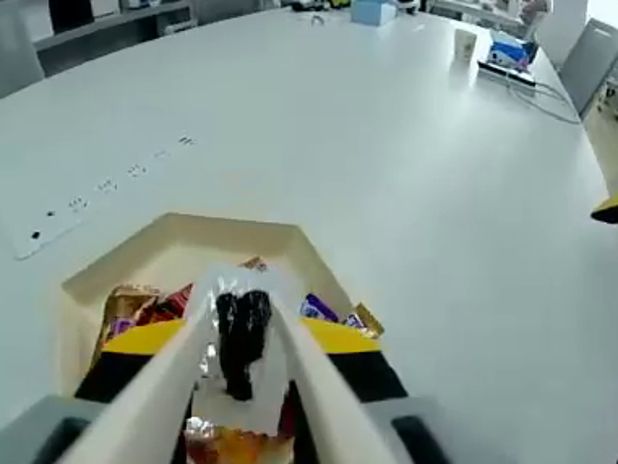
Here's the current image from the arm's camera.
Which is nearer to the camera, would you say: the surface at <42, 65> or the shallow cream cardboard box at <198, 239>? shallow cream cardboard box at <198, 239>
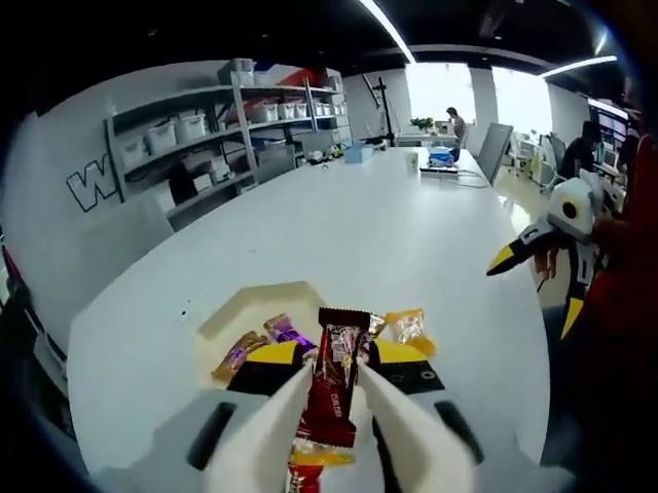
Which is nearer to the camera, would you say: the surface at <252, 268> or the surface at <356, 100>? surface at <252, 268>
